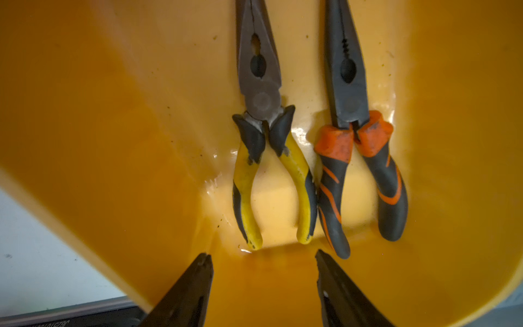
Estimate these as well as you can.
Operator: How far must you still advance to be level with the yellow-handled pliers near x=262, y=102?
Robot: 3.4 cm
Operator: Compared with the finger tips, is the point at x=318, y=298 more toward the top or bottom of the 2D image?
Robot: bottom
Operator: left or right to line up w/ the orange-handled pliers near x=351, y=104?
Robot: right
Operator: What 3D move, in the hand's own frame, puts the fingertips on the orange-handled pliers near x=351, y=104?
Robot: right by 4.7 cm, then up by 6.9 cm, then forward by 3.7 cm
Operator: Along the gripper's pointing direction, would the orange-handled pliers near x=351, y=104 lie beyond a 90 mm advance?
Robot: no
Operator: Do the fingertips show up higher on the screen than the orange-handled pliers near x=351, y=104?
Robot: no
